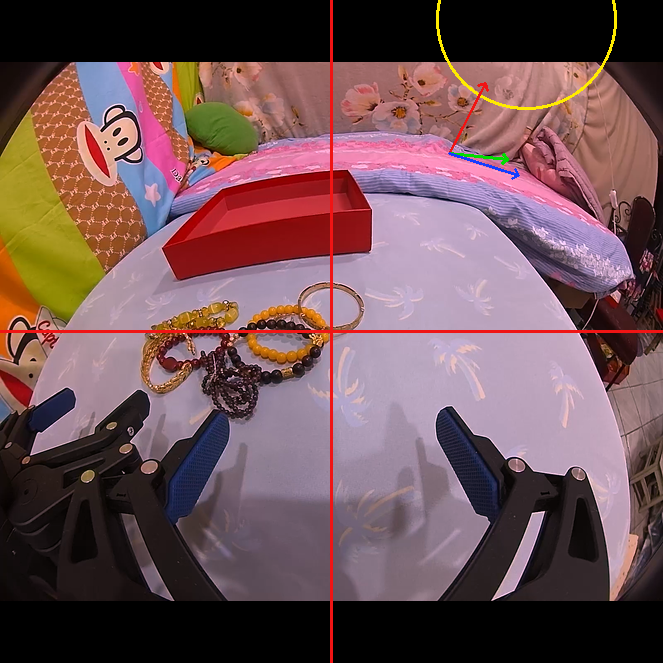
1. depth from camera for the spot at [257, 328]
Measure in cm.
20.8 cm.
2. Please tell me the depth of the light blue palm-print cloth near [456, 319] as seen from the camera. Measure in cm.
19.6 cm.
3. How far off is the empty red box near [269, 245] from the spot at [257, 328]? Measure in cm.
10.2 cm.
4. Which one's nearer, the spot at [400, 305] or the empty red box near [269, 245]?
The spot at [400, 305].
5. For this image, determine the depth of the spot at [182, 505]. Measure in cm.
6.0 cm.
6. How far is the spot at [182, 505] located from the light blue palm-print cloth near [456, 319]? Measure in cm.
21.6 cm.
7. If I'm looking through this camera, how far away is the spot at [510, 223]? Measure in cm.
38.0 cm.
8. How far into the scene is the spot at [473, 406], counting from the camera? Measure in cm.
14.5 cm.
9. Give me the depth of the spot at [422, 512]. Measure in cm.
10.8 cm.
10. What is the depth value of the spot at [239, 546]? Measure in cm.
10.0 cm.
